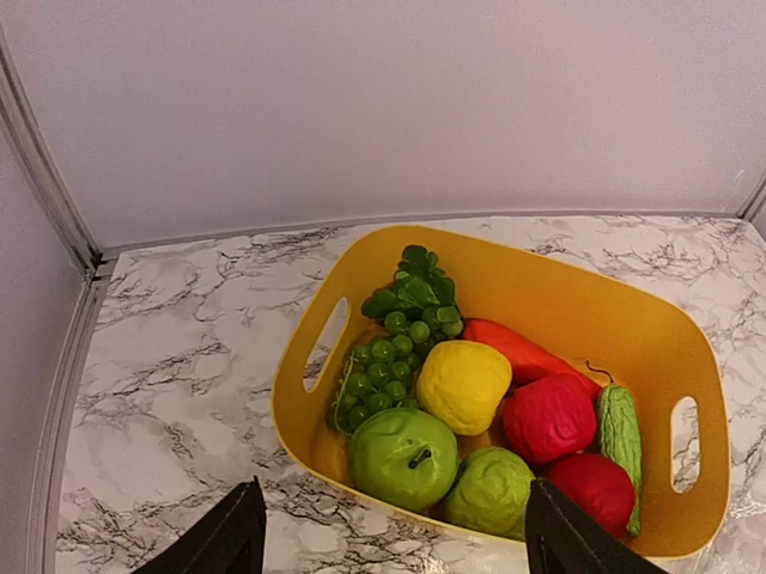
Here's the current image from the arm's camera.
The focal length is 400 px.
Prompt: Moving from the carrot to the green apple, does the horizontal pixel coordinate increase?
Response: no

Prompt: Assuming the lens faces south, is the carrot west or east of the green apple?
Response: west

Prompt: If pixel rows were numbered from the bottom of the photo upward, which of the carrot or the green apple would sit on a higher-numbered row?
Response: the carrot

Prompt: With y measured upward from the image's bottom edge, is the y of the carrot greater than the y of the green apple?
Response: yes

